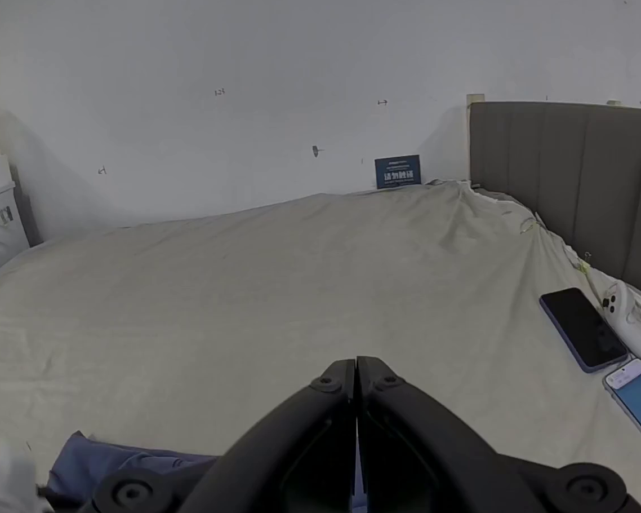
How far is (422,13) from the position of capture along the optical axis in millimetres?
917

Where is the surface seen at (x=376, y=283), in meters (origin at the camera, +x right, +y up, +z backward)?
(0.102, -0.051, -0.580)

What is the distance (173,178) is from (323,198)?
64.4 cm

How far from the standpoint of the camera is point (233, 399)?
1.300 ft

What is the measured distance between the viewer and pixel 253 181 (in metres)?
1.23

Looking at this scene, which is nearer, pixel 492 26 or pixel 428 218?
pixel 428 218

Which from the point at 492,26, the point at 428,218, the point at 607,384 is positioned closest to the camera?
the point at 607,384

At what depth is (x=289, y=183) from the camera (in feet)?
4.03

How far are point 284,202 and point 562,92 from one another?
131.5cm

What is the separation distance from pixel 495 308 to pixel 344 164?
884 mm

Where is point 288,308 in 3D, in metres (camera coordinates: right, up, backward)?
(-0.057, -0.091, -0.561)

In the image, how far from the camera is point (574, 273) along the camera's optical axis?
0.44 metres

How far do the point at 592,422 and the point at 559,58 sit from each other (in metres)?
1.44

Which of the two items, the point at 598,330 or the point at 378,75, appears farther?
the point at 378,75

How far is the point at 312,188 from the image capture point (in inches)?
48.55

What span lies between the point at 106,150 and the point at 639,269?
1759mm

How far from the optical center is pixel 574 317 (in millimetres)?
370

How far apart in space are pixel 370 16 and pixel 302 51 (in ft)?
0.94

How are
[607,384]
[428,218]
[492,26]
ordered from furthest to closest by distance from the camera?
[492,26], [428,218], [607,384]

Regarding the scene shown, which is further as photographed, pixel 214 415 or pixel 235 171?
pixel 235 171

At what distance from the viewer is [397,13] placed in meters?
0.93

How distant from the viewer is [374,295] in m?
0.55

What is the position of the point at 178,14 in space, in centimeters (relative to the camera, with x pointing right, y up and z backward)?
(-59.5, 91.5, -94.1)
